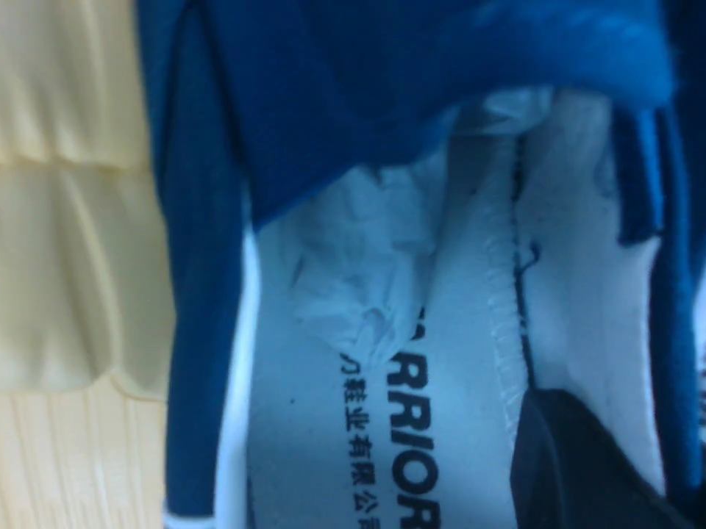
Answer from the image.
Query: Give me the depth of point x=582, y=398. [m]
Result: The depth is 0.108 metres.
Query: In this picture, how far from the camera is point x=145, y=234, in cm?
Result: Close to 13.1 centimetres.
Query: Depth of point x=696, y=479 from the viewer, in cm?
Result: Roughly 8.6 centimetres.
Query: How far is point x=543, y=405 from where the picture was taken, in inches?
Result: Roughly 4.3 inches from the viewpoint.
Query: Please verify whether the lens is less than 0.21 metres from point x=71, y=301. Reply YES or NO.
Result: YES
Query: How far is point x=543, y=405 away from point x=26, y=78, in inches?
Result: I get 4.3 inches.
